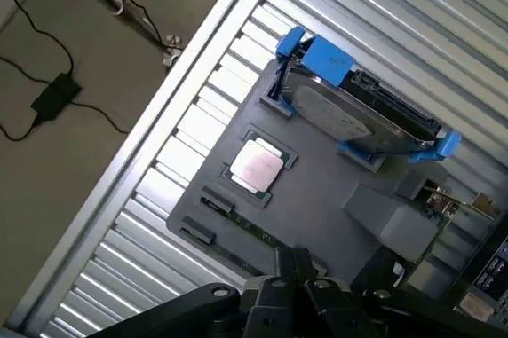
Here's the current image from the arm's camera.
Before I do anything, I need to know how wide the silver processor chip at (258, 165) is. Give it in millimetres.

Roughly 41 mm

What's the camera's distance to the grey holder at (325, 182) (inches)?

Roughly 14 in

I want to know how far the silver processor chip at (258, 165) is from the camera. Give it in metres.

Roughly 0.34 m

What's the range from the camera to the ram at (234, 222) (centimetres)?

Roughly 34 cm

